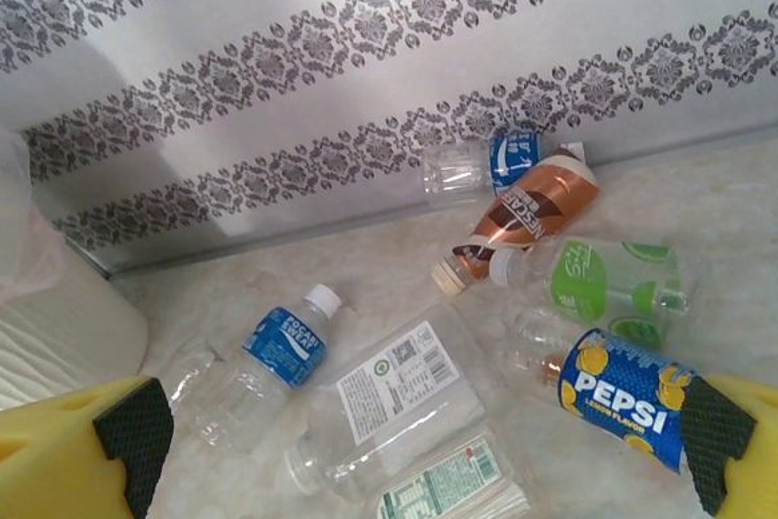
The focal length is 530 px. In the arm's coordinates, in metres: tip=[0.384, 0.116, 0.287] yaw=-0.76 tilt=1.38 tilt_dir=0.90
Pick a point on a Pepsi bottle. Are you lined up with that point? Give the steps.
Pepsi bottle: at (622, 396)
Spot straight below the gripper: below the picture
Gap right in the picture ~ 0.025 m
Gap up in the picture ~ 0.115 m
Picture right, in the arm's axes = (cos(yaw), sin(yaw)) = (cos(-0.76), sin(-0.76)) = (0.725, -0.689)
Picture up, in the arm's axes = (-sin(yaw), cos(yaw)) = (0.689, 0.725)
Move = gap right * picture right + gap up * picture up = 0.025 * (0.725, -0.689) + 0.115 * (0.689, 0.725) = (0.097, 0.066) m
Target = tip + move = (0.384, 0.116) + (0.097, 0.066) = (0.481, 0.182) m
Distance to move = sqrt(0.097**2 + 0.066**2) = 0.117 m
Lined up (within 0.02 m)? 0.117 >= 0.02, so no
